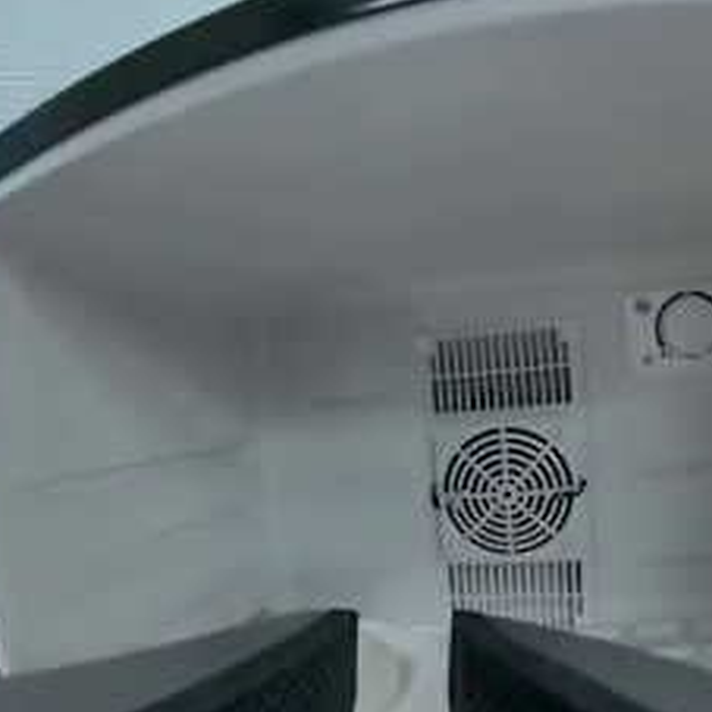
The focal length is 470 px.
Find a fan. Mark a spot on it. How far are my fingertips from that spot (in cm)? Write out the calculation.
Where the fingertips would meet: pixel (381, 610), depth ≈ 10.7 cm
Fan: pixel (512, 490), depth ≈ 28.5 cm
Ahead = object depth − fingertip depth = 28.5 − 10.7 = 17.8 cm
Right of the fingertips ≈ 7.0 cm
Down from the fingertips ≈ 1.1 cm
Total distance = √(ahead² + right² + down²) = √(17.8² + 7.0² + 1.1²) = 19.2 cm
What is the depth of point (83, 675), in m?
0.055
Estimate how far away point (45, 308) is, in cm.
17.8
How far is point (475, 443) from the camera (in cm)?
29.4
